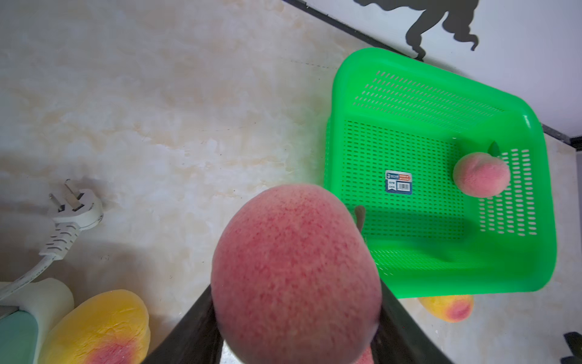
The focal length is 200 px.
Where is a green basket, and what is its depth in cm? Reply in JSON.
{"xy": [449, 243], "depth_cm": 35.2}
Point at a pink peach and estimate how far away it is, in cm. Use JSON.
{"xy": [296, 279], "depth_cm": 6.2}
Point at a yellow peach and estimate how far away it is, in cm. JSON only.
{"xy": [451, 308], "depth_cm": 26.8}
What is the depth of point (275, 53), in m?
0.309
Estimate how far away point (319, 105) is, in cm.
31.8
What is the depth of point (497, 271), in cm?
27.8
